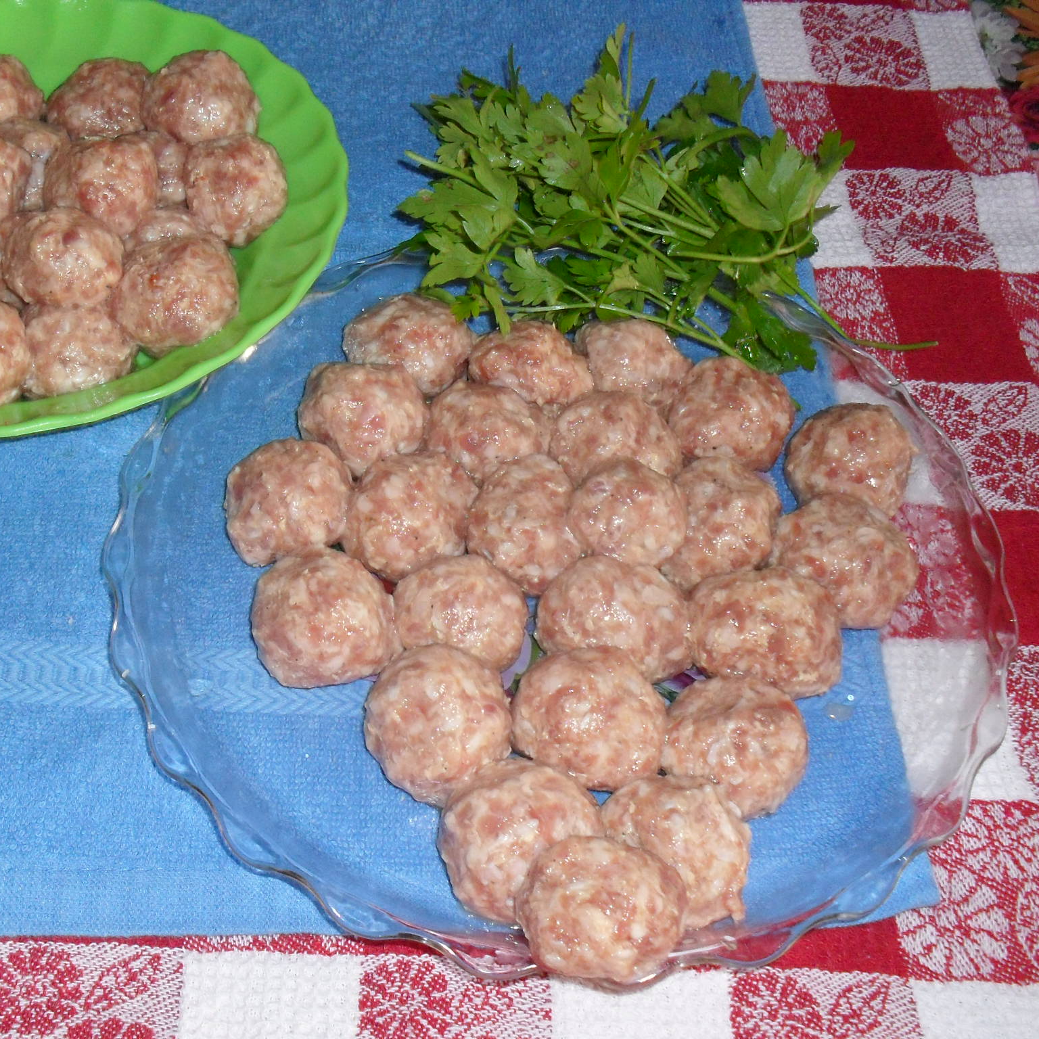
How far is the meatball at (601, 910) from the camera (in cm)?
41.8
